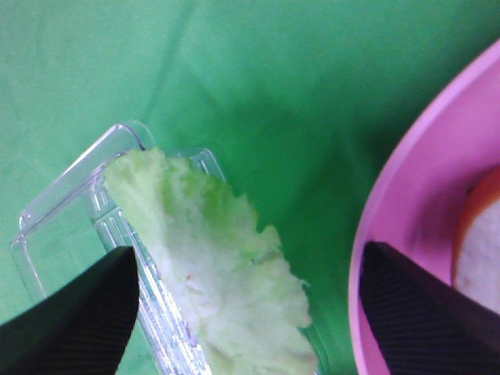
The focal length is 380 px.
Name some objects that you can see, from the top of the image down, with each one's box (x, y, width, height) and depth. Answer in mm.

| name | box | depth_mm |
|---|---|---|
| pink bowl | [348, 41, 152, 334] | 118 |
| clear plastic container | [11, 121, 212, 254] | 272 |
| pale green lettuce leaf | [105, 148, 212, 227] | 126 |

